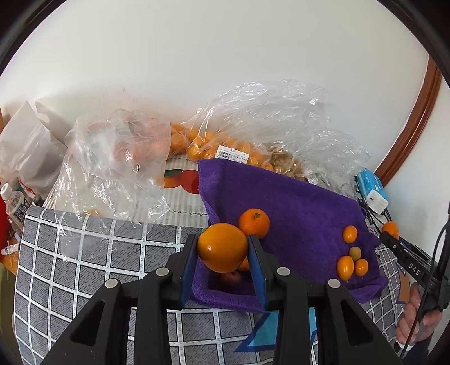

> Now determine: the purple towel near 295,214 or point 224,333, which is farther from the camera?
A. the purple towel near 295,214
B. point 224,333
A
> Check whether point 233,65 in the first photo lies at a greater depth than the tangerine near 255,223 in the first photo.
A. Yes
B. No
A
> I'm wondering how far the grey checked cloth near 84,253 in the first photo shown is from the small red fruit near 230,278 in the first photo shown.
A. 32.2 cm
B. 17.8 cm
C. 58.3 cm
B
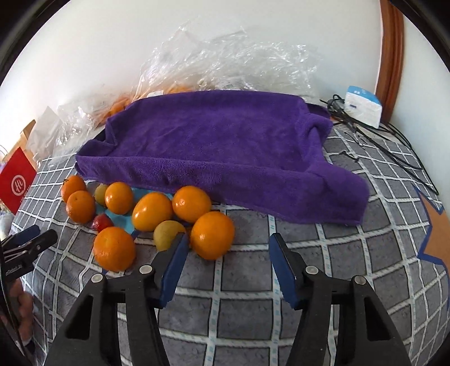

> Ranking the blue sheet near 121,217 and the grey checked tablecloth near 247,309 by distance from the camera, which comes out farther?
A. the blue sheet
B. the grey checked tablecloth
A
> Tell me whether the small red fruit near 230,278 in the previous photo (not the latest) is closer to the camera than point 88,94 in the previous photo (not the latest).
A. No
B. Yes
B
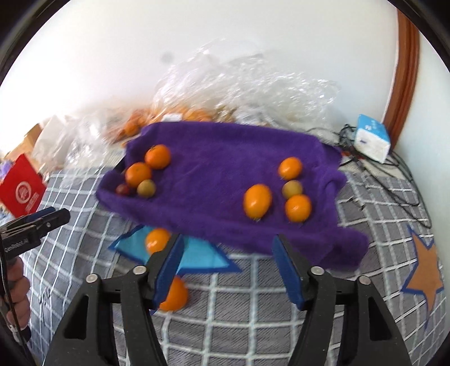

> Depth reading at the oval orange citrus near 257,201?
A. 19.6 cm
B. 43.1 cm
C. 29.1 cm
A
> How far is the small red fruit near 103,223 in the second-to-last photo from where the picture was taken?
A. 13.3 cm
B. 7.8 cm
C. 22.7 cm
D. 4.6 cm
A
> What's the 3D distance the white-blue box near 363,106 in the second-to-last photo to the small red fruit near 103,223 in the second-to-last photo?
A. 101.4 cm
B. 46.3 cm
B
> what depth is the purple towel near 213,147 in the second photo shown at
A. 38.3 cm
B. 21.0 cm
B
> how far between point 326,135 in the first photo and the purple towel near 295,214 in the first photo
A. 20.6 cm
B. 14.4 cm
A
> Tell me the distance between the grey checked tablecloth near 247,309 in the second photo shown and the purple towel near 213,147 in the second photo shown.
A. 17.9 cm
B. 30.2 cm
A
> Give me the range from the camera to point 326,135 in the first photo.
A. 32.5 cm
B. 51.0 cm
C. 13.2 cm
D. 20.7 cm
A
